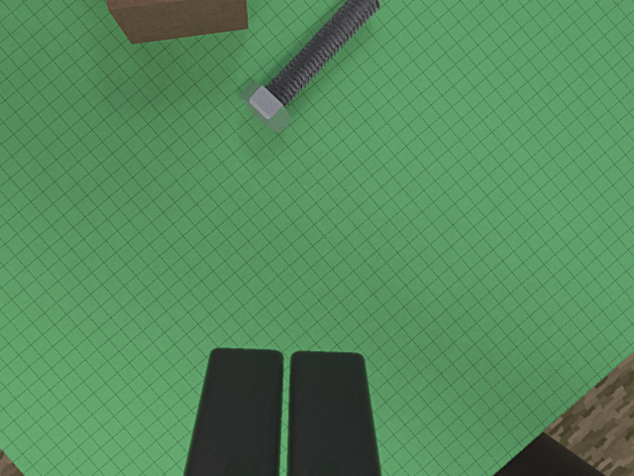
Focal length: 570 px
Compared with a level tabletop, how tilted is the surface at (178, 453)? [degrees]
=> about 0 degrees
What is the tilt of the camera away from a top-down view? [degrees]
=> about 5 degrees
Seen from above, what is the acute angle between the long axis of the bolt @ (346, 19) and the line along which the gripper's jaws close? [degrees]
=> about 49 degrees
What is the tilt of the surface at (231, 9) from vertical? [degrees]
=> about 0 degrees
